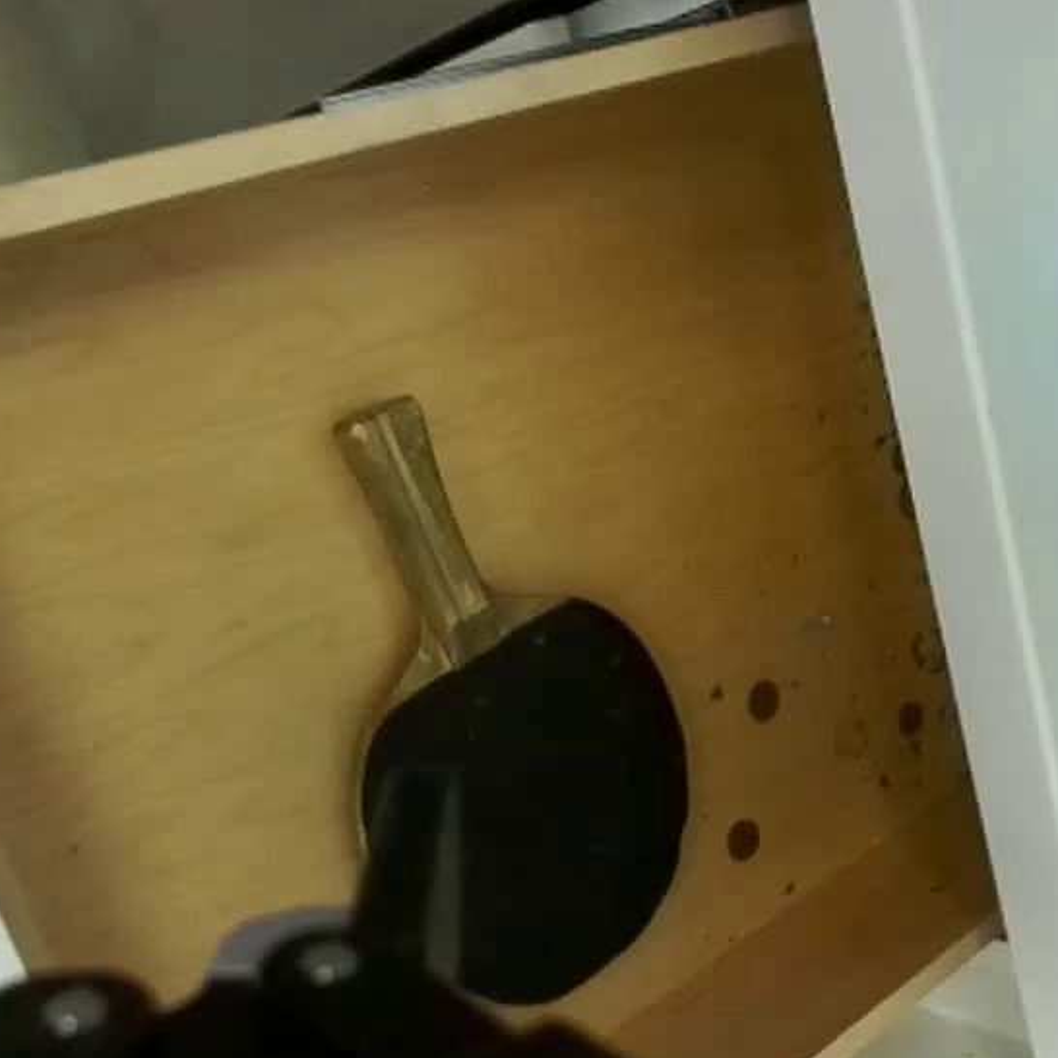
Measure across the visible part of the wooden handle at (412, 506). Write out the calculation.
Physical span ≈ 10.1 cm
Endpoints: (371, 407), (475, 656)
Apparent span = √((475 - 371)² + (656 - 407)²) = 270 px
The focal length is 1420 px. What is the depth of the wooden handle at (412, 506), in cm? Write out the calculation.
Distance from the camera = focal length × physical span / apparent span = 1420 × 10.1 / 270 = 53.1 cm
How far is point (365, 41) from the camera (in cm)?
70.4
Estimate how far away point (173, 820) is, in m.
0.50
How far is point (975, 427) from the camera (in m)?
0.48
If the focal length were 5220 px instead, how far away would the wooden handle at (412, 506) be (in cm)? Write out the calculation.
Distance from the camera = focal length × physical span / apparent span = 5220 × 10.1 / 270 = 195.3 cm
